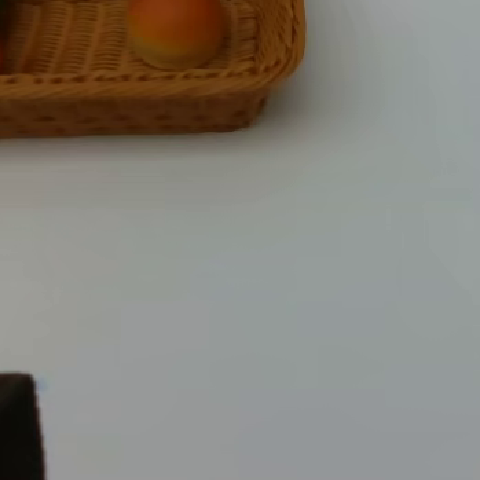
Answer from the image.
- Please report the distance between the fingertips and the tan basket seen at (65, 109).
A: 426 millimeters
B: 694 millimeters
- A
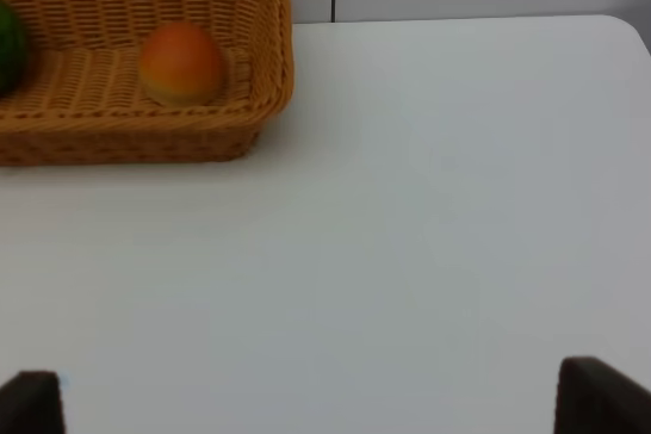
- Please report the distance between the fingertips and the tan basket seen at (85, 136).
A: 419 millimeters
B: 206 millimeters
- A
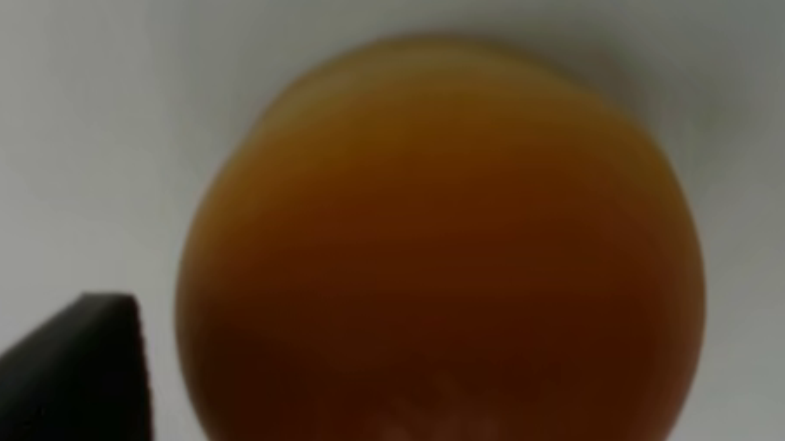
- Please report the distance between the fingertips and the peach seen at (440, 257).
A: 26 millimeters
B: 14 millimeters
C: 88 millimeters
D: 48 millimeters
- B
